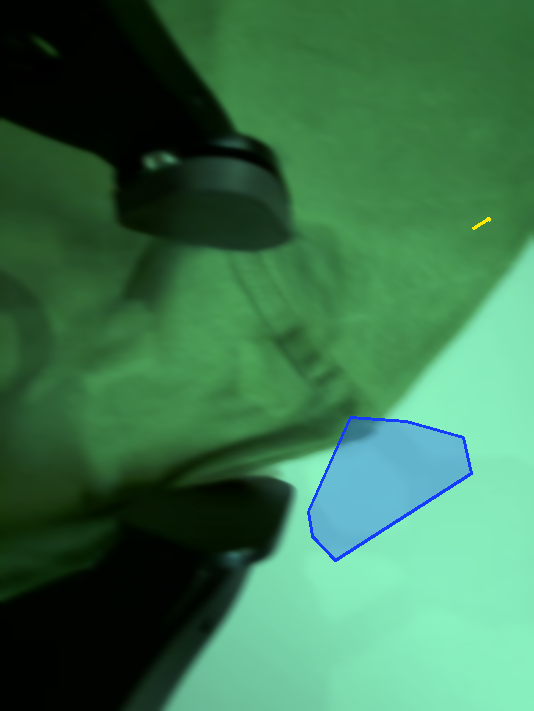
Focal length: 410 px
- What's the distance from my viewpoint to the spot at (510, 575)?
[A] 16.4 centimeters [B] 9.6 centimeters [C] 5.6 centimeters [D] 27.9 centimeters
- B
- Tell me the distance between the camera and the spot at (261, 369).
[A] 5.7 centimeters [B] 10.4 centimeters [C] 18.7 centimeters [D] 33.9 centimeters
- B
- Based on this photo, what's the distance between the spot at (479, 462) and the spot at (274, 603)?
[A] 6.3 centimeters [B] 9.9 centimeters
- A
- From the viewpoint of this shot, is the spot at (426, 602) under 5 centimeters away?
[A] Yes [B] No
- B
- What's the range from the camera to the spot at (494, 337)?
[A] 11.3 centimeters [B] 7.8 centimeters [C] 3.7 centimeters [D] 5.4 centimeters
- A
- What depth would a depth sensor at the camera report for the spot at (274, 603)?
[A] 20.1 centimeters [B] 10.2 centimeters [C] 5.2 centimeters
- B
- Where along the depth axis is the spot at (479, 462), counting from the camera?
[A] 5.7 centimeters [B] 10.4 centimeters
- B
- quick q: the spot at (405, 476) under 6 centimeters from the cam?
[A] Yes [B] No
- B
